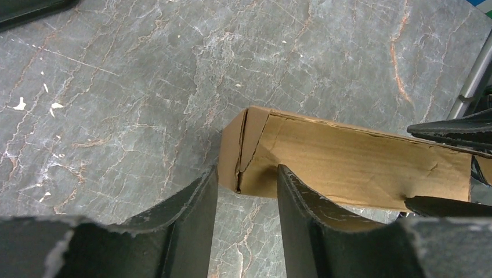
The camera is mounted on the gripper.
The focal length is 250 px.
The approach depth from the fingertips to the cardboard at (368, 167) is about 10 mm.
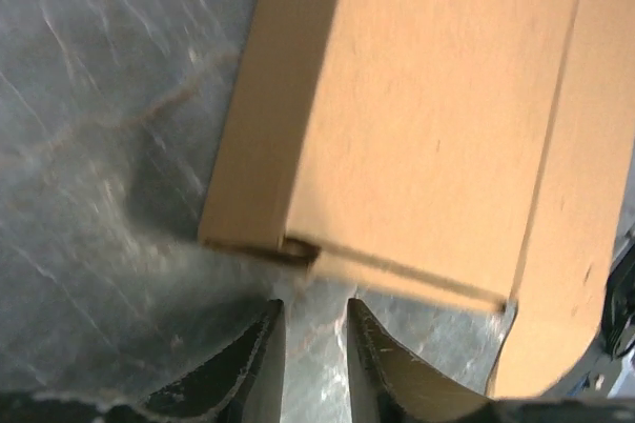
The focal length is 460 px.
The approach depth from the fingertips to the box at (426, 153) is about 20 mm.
